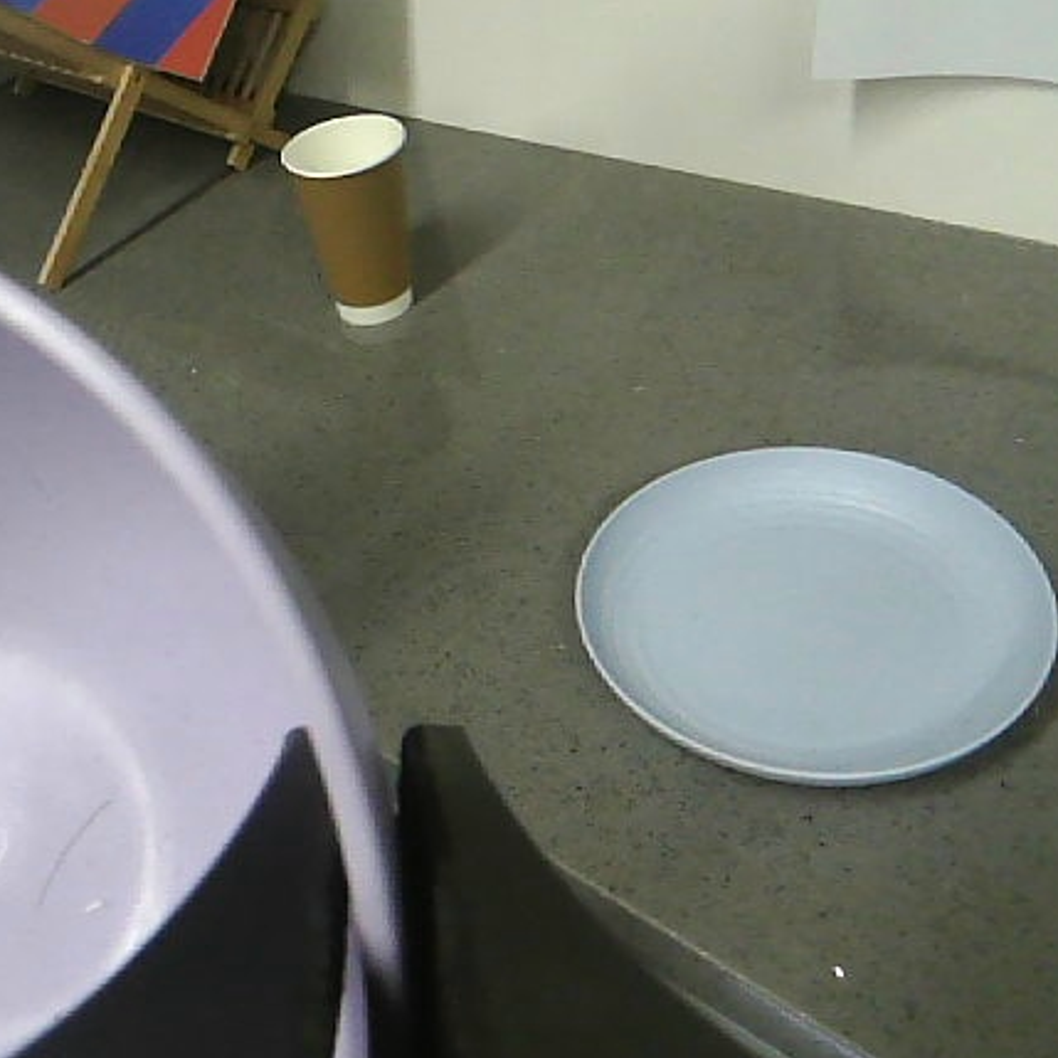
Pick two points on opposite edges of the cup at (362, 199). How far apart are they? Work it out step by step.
Real size: about 14.5 cm
Edge pixels: (333, 119), (403, 311)
Size in pixels = sqrt((403 - 333)^2 + (311 - 119)^2) = 204 px
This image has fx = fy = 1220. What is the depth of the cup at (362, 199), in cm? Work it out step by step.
Depth = focal length * real size / size in pixels = 1220 * 14.5 / 204 = 86.7 cm
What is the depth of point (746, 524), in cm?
67.1
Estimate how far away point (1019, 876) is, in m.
0.503
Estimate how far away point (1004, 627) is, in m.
0.583
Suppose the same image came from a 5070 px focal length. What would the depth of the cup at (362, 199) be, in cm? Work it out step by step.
Depth = focal length * real size / size in pixels = 5070 * 14.5 / 204 = 360.4 cm
